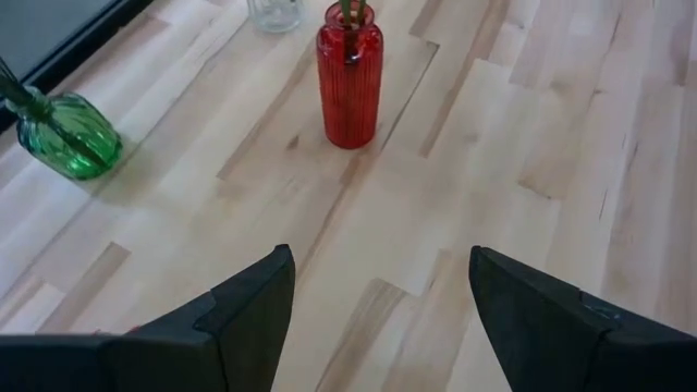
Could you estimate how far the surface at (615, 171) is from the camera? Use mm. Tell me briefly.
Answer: Somewhere near 343 mm.
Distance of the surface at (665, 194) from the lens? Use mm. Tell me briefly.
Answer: Roughly 332 mm from the viewpoint.
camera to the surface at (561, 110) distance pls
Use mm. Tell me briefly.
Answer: Close to 376 mm.
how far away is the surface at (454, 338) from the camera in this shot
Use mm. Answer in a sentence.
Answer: It's 280 mm away.
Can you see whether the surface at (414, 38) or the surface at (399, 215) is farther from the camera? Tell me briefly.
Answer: the surface at (414, 38)
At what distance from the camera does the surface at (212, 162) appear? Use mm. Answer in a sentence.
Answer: The camera is 350 mm from the surface at (212, 162).
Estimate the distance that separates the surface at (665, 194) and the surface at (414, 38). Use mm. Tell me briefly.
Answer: 306 mm or so.
